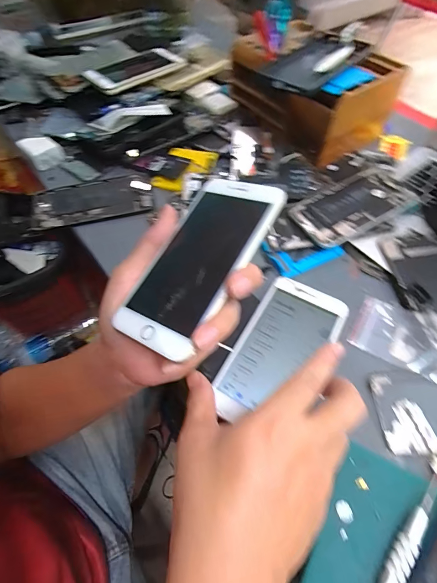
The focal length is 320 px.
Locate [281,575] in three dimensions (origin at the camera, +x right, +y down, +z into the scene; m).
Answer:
(0.033, 0.148, 0.168)

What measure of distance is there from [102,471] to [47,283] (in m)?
0.573

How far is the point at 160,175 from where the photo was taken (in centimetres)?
44.7

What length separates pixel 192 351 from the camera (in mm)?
210

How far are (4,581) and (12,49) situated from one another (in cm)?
74.5

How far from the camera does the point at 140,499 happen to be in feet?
2.700

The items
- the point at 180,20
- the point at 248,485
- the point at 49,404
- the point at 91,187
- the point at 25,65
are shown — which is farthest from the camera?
the point at 180,20

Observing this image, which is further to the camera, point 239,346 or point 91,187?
point 91,187

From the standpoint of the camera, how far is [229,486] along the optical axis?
0.181 m

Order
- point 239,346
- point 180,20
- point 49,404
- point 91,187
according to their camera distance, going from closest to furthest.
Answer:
point 239,346 → point 49,404 → point 91,187 → point 180,20

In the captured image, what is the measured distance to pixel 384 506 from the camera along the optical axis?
23.0cm

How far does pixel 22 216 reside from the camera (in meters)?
0.894

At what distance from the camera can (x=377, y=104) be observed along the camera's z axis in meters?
0.415

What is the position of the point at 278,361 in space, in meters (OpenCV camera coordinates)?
(0.053, 0.063, 0.289)

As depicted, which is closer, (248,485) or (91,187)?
(248,485)

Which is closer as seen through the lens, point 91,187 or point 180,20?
point 91,187

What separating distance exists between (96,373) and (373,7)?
2776 mm

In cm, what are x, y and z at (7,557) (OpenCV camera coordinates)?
(-18.7, 23.5, 28.5)

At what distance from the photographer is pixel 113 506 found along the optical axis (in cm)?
46.6

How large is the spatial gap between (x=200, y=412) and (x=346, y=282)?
0.725 ft

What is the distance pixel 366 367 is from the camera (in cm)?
30.6

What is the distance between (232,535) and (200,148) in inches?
18.00

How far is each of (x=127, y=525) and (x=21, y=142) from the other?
1.909ft
